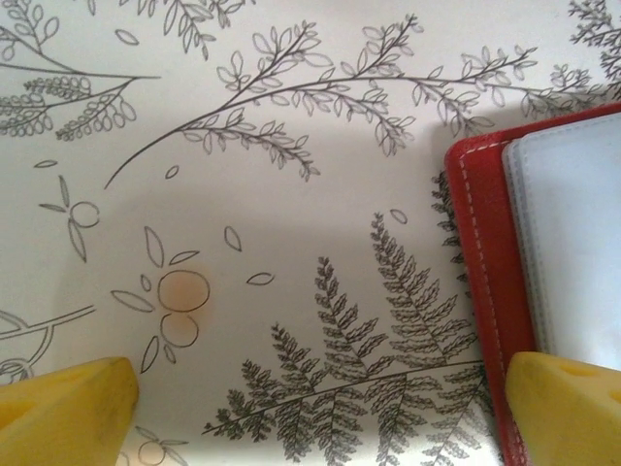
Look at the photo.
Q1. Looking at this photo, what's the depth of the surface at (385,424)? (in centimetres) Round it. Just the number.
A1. 10

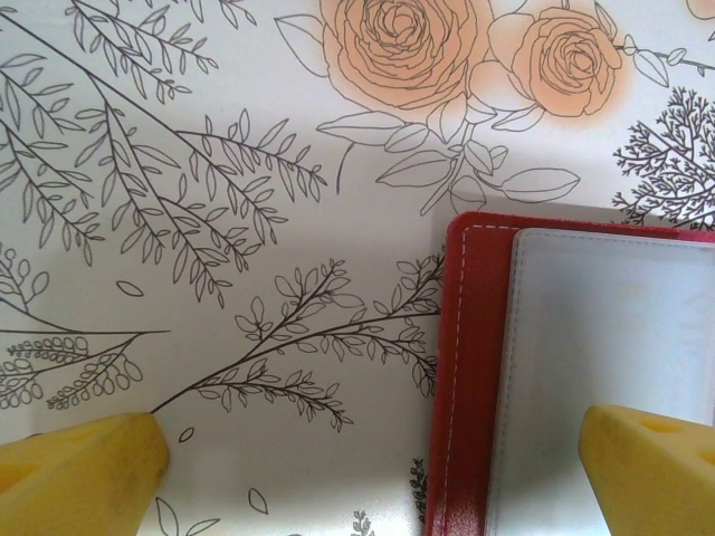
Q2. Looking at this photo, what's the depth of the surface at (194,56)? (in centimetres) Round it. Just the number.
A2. 9

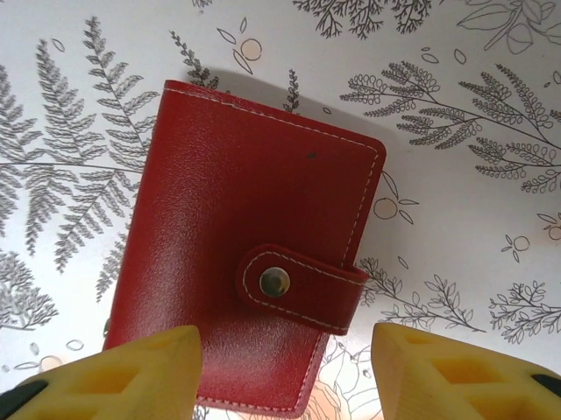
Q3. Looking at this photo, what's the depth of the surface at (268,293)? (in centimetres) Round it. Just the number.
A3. 11

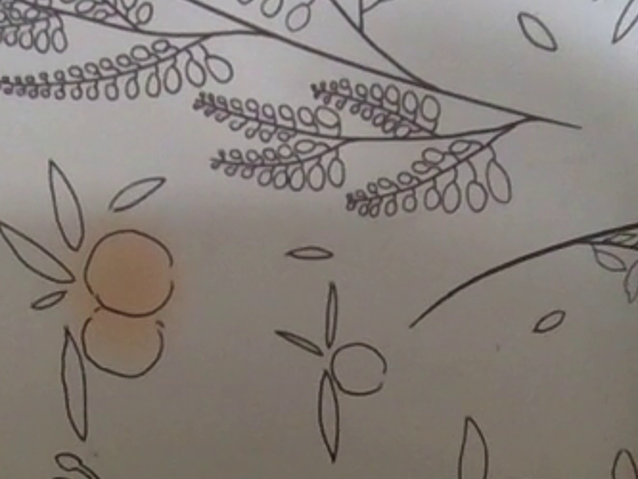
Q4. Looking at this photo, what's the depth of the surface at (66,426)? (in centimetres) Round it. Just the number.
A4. 9

